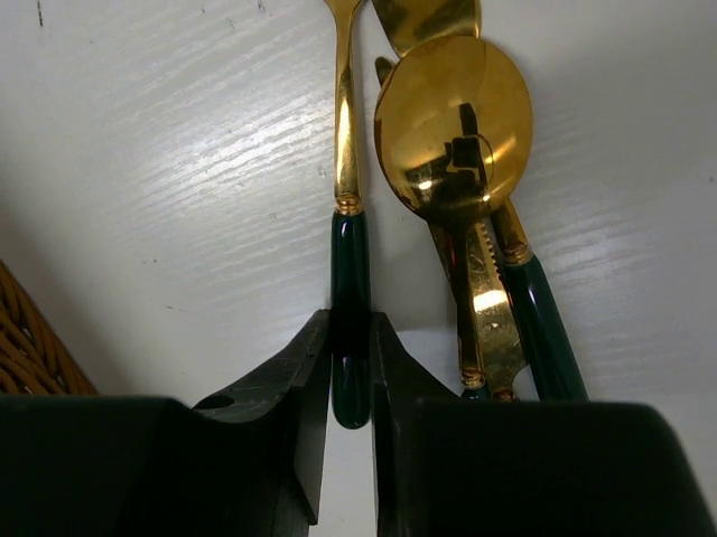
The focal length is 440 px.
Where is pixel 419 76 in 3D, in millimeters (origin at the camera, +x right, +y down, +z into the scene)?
(13, -47, 109)

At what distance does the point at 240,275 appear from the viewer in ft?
0.493

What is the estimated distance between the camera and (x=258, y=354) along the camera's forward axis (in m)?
0.163

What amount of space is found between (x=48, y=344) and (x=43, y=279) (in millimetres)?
27

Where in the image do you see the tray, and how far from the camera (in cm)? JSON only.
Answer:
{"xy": [22, 336], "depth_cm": 16.6}

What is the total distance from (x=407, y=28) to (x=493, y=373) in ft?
0.346

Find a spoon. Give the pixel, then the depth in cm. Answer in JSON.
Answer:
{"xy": [454, 123], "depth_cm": 10.8}

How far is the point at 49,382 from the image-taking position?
0.169 m

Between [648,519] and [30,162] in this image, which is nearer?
[648,519]

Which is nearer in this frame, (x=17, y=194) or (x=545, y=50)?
(x=545, y=50)

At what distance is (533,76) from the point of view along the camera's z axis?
0.364 feet

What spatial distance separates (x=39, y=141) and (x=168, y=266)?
0.056m

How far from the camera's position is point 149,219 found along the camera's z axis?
0.147 metres

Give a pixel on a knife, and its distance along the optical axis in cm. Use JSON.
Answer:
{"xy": [486, 302], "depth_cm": 13.3}

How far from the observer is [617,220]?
123 millimetres

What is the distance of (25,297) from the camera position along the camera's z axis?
0.552 ft

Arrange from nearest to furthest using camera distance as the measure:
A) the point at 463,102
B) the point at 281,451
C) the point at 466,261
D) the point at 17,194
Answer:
the point at 281,451, the point at 463,102, the point at 466,261, the point at 17,194

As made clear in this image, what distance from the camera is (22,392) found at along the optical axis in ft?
0.525

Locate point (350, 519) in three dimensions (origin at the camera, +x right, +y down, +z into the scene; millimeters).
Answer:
(-8, 114, 196)

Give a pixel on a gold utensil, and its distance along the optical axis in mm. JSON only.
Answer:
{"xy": [348, 257], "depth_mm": 133}

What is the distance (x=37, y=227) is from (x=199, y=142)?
0.245ft
